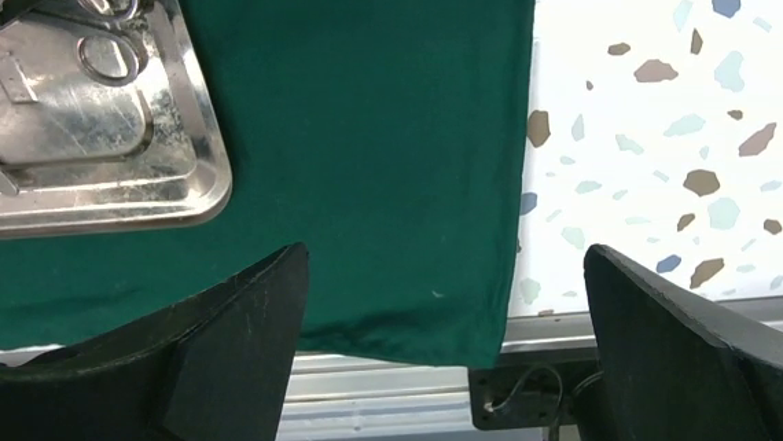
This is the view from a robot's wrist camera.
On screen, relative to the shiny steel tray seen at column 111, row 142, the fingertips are lower.
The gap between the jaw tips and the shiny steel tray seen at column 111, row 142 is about 21 cm.
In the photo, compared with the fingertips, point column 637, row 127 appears higher.
